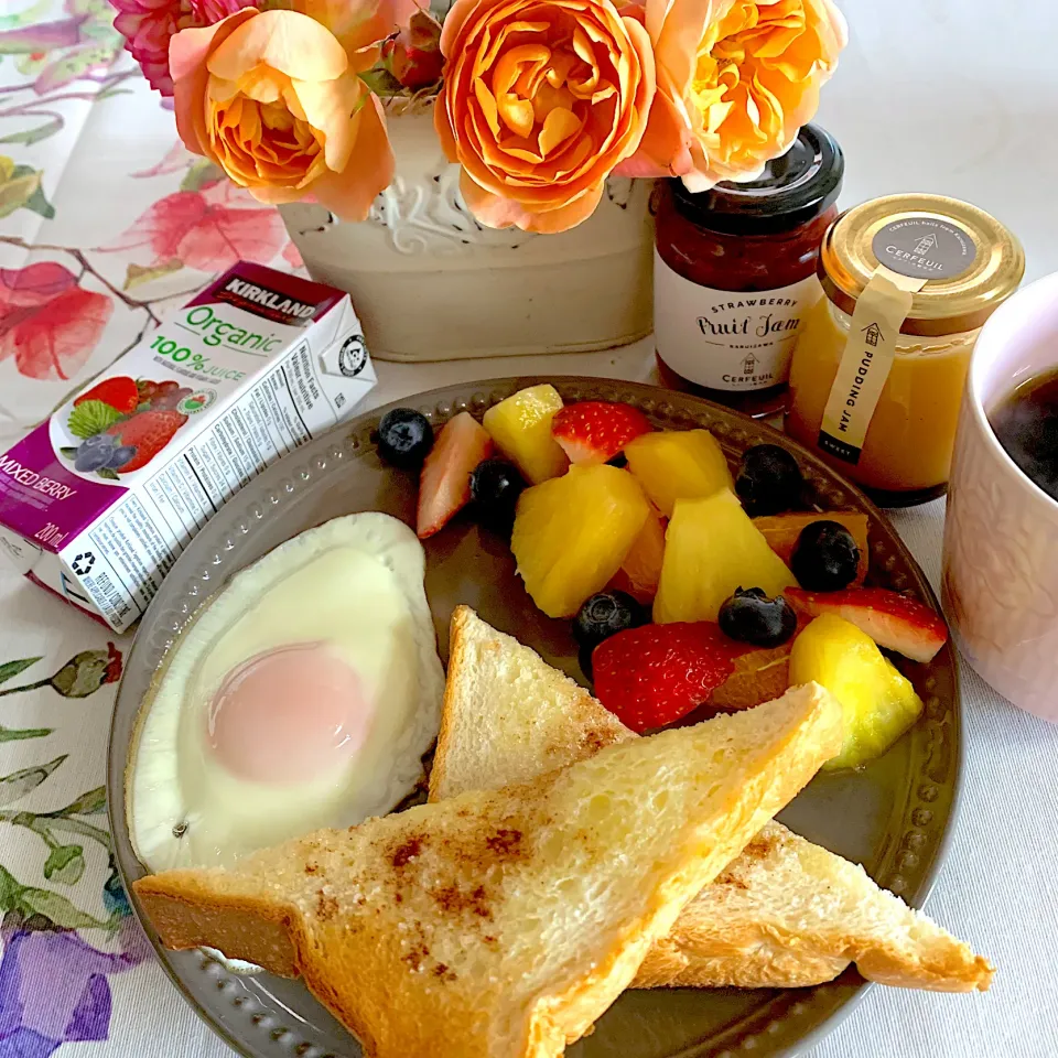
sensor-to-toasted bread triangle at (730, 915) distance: 14.7 in
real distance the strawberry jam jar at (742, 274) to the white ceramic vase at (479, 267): 3.7 in
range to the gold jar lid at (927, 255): 16.8 in
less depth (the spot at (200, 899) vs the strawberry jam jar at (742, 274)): The spot at (200, 899)
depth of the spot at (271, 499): 18.9 in
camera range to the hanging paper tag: 17.0 in
